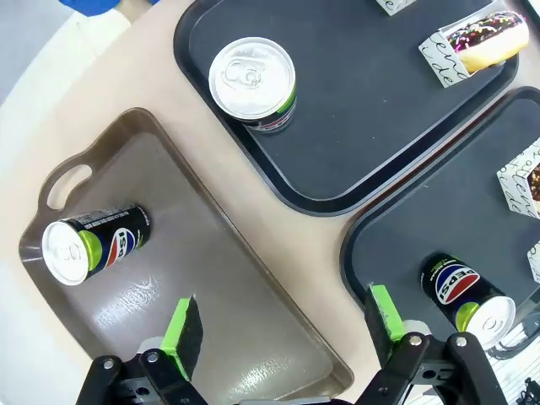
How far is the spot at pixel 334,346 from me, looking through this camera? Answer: about 13 in
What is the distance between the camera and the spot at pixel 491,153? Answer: about 11 in
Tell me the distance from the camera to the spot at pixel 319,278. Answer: about 12 in
